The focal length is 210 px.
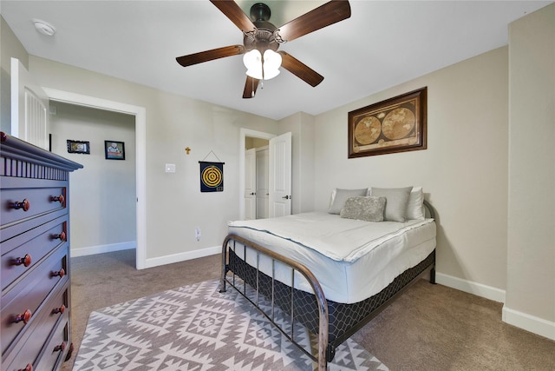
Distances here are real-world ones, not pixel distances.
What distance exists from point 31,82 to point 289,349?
2980mm

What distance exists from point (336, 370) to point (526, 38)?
2.80 metres

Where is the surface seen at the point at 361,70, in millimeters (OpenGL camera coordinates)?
(975, 1334, -2453)

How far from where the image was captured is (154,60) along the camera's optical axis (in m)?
2.27

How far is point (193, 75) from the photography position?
2.54 m

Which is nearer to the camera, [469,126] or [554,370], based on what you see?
[554,370]

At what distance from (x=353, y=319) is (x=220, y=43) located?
8.04 feet

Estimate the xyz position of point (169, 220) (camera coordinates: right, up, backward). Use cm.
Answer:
(-155, -50, -302)

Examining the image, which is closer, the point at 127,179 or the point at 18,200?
the point at 18,200

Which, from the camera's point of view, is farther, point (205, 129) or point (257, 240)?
point (205, 129)

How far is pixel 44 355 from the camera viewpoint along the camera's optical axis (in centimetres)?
92

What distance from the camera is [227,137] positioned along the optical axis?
3547 millimetres

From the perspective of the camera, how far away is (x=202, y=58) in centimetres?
172

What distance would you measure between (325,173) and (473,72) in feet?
7.07

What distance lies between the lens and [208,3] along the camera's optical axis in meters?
1.55

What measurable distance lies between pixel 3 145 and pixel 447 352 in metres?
2.41

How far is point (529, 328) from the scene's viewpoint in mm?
1613

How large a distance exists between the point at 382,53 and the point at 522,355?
8.59ft

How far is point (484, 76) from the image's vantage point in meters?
2.13

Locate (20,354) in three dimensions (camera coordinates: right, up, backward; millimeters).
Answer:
(-886, -580, -725)

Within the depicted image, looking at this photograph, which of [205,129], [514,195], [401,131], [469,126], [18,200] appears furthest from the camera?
[205,129]

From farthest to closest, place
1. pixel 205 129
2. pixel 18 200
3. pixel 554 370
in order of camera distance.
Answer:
1. pixel 205 129
2. pixel 554 370
3. pixel 18 200

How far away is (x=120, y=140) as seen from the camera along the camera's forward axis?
3607mm
